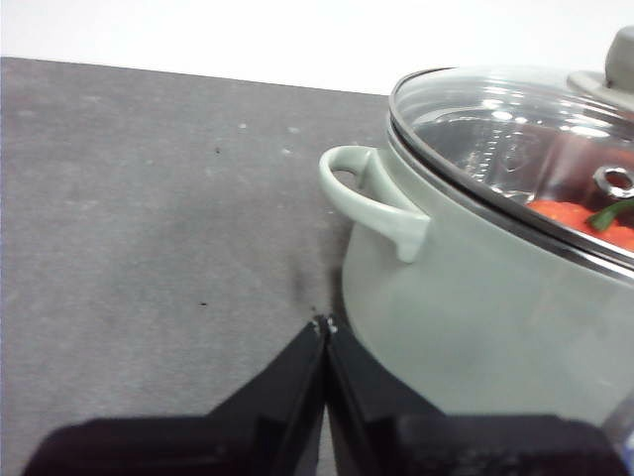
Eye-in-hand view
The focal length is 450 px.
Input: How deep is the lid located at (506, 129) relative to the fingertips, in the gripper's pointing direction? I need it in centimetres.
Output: Around 21.7 cm to go.
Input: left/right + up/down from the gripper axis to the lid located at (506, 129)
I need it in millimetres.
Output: It's 131 mm to the right and 32 mm up.
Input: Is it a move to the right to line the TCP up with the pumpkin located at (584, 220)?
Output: yes
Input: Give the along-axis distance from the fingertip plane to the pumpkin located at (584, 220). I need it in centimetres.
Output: The pumpkin located at (584, 220): 14.8 cm.
